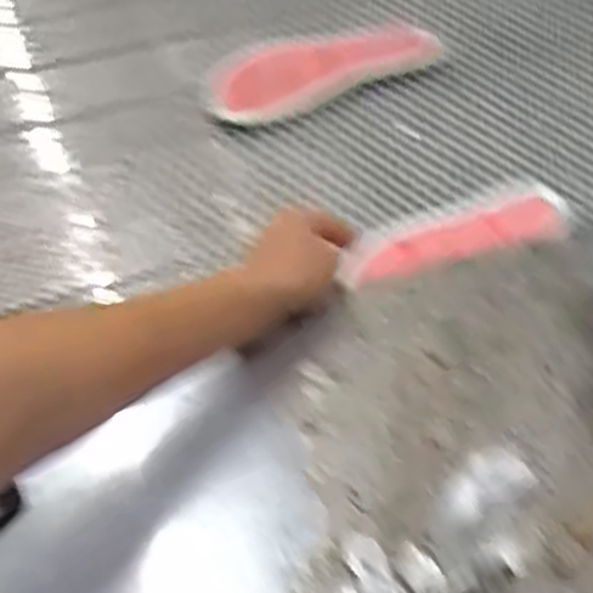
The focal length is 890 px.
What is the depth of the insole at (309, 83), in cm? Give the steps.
Edge pixels: (207, 110), (433, 33)
True size ≈ 22.4 cm
Size in pixels = √((433 - 207)² + (110 - 33)²) = 239 px
Depth = focal length × true size / size in pixels = 890 × 22.4 / 239 = 83.4 cm
